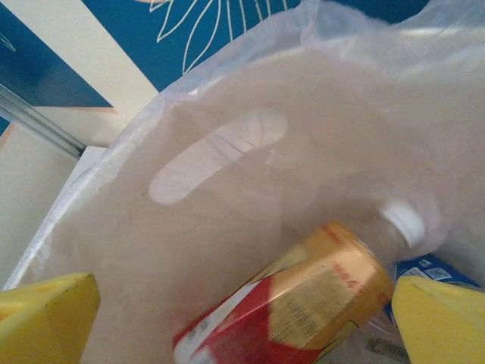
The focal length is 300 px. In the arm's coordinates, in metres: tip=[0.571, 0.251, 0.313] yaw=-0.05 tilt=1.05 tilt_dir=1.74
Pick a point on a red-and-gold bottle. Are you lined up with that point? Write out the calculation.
Red-and-gold bottle: at (318, 307)
Spot straight below the gripper: (305, 322)
Error right in the image ≈ 0.009 m
Error up in the image ≈ 0.007 m
Image right, in the arm's axes = (cos(yaw), sin(yaw)) = (cos(-0.05), sin(-0.05)) = (0.999, -0.050)
Image up, in the arm's axes = (-sin(yaw), cos(yaw)) = (0.050, 0.999)
Move = error right × image right + error up × image up = 0.009 × (0.999, -0.050) + 0.007 × (0.050, 0.999) = (0.009, 0.007) m
Target = tip + move = (0.571, 0.251) + (0.009, 0.007) = (0.580, 0.258) m
Length of the move = √(0.009² + 0.007²) = 0.011 m
Lined up (within 0.02 m)? 0.011 < 0.02, so yes
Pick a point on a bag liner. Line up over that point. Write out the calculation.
Bag liner: at (227, 212)
Spot straight below the gripper: (305, 322)
Error right in the image ≈ -0.042 m
Error up in the image ≈ 0.068 m
Image right, in the arm's axes = (cos(yaw), sin(yaw)) = (cos(-0.05), sin(-0.05)) = (0.999, -0.050)
Image up, in the arm's axes = (-sin(yaw), cos(yaw)) = (0.050, 0.999)
Move = error right × image right + error up × image up = -0.042 × (0.999, -0.050) + 0.068 × (0.050, 0.999) = (-0.039, 0.070) m
Target = tip + move = (0.571, 0.251) + (-0.039, 0.070) = (0.532, 0.321) m
Length of the move = √((-0.039)² + 0.070²) = 0.080 m
Lined up to begin with (within 0.02 m)? 0.080 ≥ 0.02, so no
